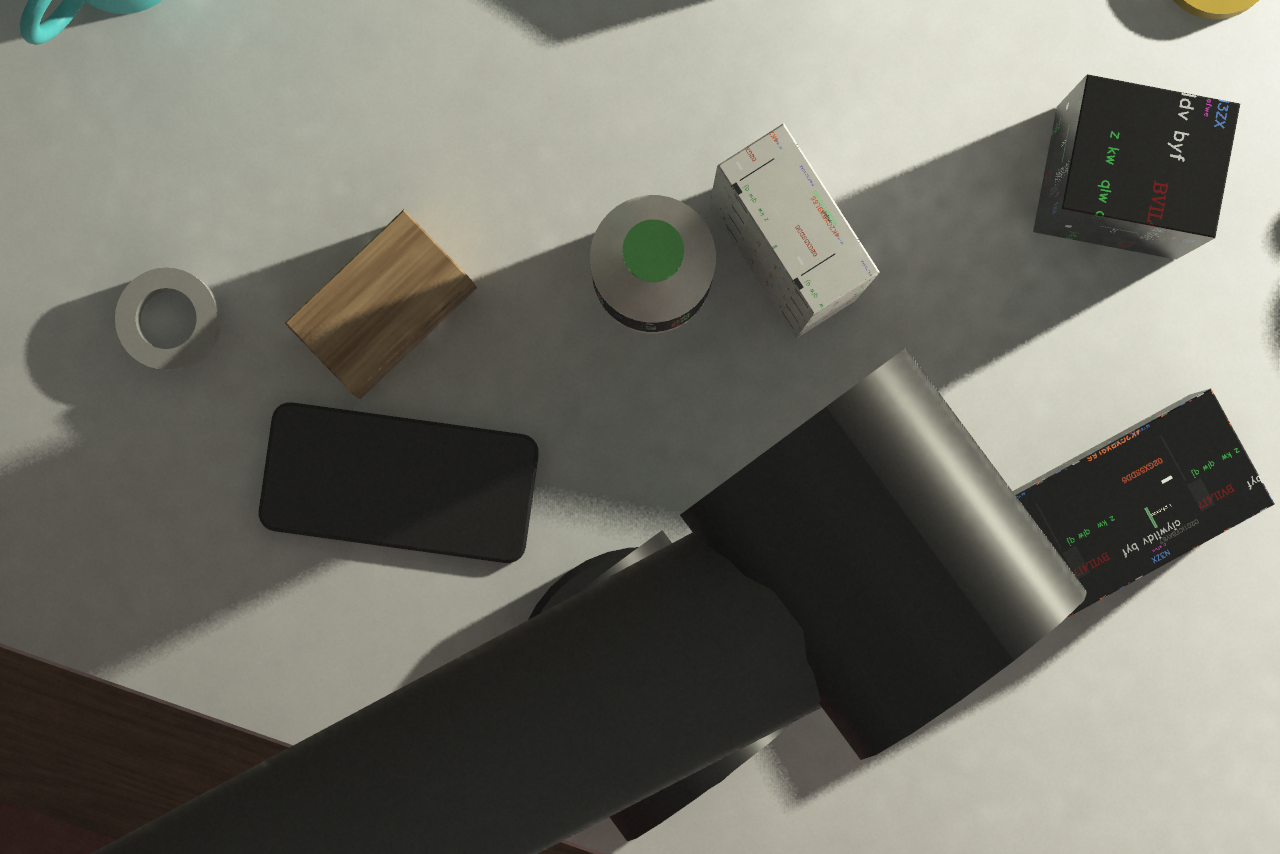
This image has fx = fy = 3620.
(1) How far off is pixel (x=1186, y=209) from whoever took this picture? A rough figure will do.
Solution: roughly 1.8 m
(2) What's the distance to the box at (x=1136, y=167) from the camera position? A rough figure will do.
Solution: roughly 1.8 m
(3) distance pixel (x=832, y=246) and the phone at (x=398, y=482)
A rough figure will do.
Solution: roughly 0.3 m
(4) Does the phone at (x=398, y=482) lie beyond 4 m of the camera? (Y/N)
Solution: N
